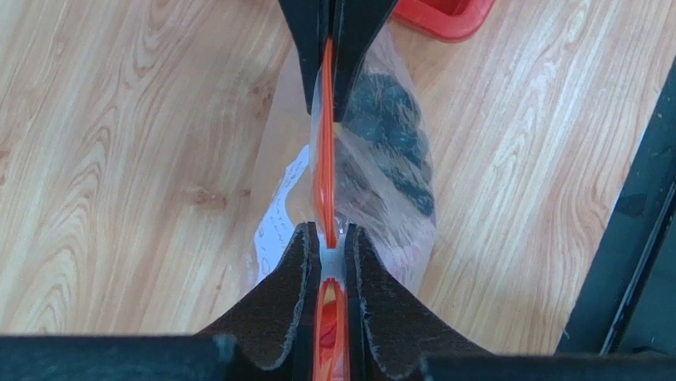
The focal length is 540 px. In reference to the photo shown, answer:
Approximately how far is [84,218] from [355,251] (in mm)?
368

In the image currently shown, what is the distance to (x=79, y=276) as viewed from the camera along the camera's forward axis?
42.9 cm

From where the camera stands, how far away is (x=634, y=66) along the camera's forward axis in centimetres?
38.9

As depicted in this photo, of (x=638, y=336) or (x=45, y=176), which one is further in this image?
(x=45, y=176)

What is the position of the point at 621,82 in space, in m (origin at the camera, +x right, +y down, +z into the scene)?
(0.207, -0.079, 0.390)

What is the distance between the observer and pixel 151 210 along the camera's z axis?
0.42 m

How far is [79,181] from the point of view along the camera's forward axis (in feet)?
1.40

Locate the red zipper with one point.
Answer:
(327, 151)

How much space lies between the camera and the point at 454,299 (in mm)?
404

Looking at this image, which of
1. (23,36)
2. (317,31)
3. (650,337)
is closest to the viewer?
(317,31)

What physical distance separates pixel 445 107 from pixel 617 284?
184 millimetres

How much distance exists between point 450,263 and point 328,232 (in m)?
0.28

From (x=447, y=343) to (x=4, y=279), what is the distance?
18.12 inches

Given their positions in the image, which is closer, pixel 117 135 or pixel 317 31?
pixel 317 31

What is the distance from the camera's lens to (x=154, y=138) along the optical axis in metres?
0.42

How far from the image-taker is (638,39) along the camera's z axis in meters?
0.39

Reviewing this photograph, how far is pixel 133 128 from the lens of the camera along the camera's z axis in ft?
1.39

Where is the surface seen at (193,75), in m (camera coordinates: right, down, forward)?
(-0.113, -0.090, 0.417)
